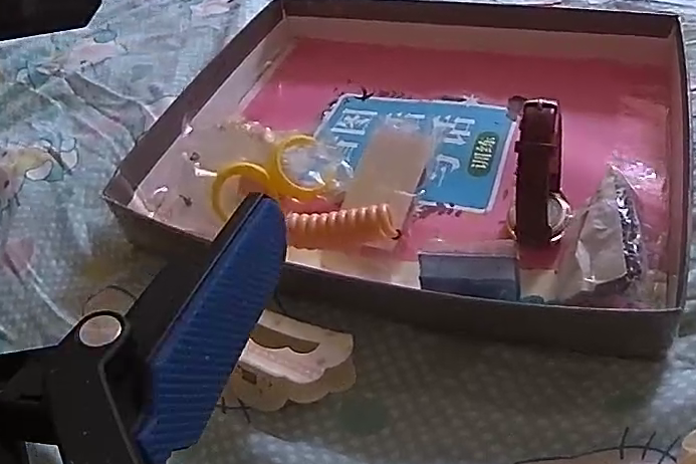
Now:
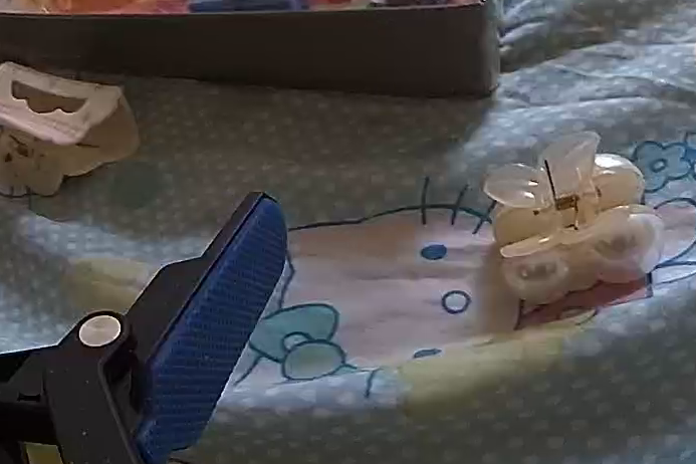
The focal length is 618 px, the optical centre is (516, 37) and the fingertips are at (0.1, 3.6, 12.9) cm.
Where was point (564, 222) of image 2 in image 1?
out of view
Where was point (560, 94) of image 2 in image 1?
out of view
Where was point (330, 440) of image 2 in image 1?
out of view
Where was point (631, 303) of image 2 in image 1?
out of view
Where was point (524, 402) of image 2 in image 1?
out of view
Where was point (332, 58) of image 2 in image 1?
[543, 331]
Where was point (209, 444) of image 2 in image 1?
out of view
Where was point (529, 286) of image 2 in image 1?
out of view
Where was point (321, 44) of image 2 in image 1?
[543, 325]
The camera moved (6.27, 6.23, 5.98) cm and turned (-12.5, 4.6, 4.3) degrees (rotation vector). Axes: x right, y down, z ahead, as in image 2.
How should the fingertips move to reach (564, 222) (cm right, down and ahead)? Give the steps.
Match in image 1: out of view, so can't triangulate
Estimated depth ≈ 15.1 cm
Right of the camera ≈ 1.2 cm
Down from the camera ≈ 4.7 cm
From the fingertips = (right, down, depth) - fingertips = (1.2, 4.7, 15.1) - (0.1, 3.6, 12.9) = (1.1, 1.1, 2.2) cm
Between the fingers? no
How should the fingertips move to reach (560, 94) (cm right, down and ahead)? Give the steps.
Match in image 1: out of view, so can't triangulate
Estimated depth ≈ 20.8 cm
Right of the camera = (x - centre x) × depth / focal length = (560 - 516) × 20.8 / 618 = 1.5 cm
Down from the camera = (y - centre y) × depth / focal length = (94 - 37) × 20.8 / 618 = 1.9 cm
From the fingertips = (right, down, depth) - fingertips = (1.5, 1.9, 20.8) - (0.1, 3.6, 12.9) = (1.4, -1.7, 7.9) cm
Between the fingers? no
